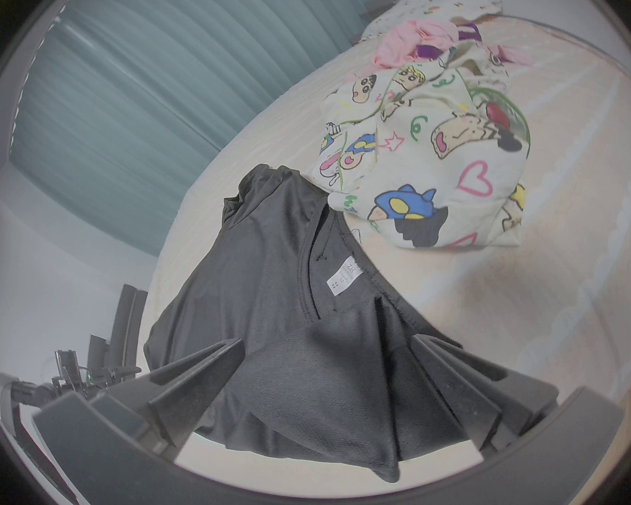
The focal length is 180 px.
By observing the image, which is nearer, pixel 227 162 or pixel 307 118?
pixel 307 118

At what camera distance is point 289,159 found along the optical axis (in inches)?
12.53

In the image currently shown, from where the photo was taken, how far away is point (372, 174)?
12.8 cm

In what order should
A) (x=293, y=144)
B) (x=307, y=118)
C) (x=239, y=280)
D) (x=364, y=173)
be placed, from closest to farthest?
(x=364, y=173)
(x=239, y=280)
(x=293, y=144)
(x=307, y=118)

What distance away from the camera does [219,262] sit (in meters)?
0.291

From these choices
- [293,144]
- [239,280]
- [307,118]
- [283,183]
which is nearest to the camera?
[239,280]

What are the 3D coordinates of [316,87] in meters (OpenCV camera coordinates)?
(0.000, -0.566, 0.501)

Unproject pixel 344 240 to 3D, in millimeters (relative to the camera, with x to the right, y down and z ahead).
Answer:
(27, -11, 168)

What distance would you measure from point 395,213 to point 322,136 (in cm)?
25.1

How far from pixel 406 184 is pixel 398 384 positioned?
129mm

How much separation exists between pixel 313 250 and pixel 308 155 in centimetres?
18.3

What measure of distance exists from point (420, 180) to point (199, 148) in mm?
1730

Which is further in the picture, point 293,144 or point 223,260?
point 293,144

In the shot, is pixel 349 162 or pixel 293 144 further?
pixel 293 144

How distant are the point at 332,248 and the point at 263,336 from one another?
0.365ft

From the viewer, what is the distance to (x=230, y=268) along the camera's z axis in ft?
0.857

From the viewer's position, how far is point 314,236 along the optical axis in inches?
7.47

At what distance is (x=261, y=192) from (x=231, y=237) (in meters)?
0.091

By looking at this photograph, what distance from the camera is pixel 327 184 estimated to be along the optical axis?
0.176 meters

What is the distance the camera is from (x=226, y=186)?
49.1cm

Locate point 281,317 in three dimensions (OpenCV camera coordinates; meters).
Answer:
(-0.033, 0.062, 0.170)

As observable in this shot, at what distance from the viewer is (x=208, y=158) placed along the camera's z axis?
1334 mm

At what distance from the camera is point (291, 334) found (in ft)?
0.480
